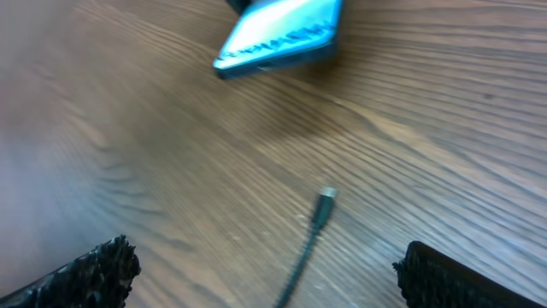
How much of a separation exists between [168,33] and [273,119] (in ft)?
0.801

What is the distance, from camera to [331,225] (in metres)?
0.184

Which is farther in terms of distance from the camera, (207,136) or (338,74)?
(207,136)

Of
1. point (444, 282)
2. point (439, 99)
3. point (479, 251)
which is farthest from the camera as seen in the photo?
point (439, 99)

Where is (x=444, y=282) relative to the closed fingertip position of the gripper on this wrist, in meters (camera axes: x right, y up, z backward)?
(0.047, 0.000, 0.021)

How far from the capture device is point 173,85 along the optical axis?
32.6 centimetres

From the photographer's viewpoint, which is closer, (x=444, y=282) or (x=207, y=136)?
(x=444, y=282)

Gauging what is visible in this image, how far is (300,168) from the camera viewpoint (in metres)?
0.211

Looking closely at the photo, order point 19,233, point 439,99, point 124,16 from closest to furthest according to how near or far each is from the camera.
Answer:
point 439,99 < point 19,233 < point 124,16

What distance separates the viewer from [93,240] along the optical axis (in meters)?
0.266

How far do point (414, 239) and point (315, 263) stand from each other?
0.201 feet

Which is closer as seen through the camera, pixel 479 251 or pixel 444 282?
pixel 444 282

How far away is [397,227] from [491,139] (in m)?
0.079

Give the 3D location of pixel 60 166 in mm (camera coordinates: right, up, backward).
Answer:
(-267, -17, -348)

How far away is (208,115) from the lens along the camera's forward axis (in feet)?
0.909

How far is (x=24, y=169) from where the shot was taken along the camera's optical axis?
38.2cm

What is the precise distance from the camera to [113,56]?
0.424 m

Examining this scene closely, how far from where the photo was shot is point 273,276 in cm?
18.4

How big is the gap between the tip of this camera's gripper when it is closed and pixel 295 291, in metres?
0.097

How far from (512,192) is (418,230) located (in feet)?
0.176

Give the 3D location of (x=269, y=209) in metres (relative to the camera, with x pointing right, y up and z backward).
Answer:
(-0.001, -0.042, -0.207)

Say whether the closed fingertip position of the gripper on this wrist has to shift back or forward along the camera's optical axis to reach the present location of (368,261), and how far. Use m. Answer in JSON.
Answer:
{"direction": "forward", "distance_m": 0.071}

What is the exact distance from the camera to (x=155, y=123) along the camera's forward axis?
0.308 meters

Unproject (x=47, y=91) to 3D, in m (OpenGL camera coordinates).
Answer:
(-0.379, 0.103, -0.465)

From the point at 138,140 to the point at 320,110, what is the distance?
0.204 m

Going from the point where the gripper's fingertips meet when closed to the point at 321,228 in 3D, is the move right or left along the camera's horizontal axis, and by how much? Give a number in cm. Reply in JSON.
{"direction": "right", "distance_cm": 3.4}

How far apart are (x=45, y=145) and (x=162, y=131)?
222mm
